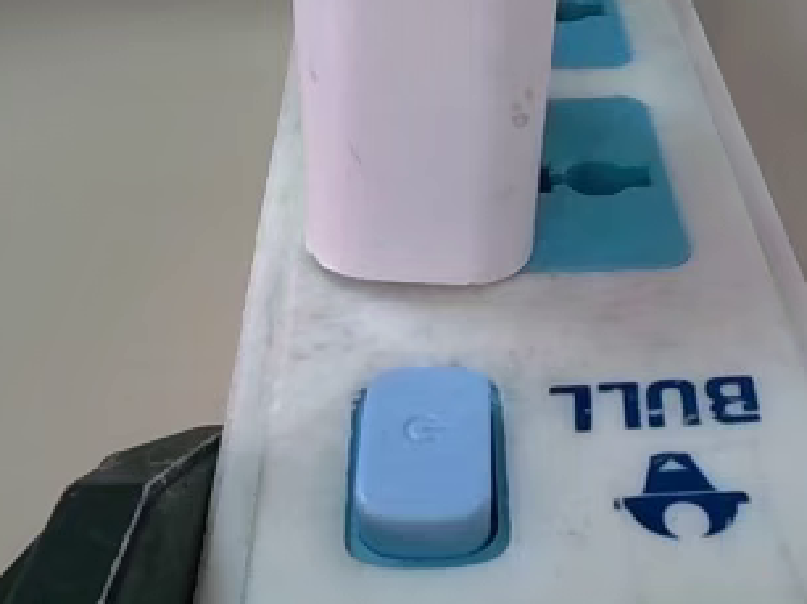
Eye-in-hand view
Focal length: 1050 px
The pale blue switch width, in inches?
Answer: 0.4 in
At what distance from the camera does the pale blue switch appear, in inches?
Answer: 3.1 in
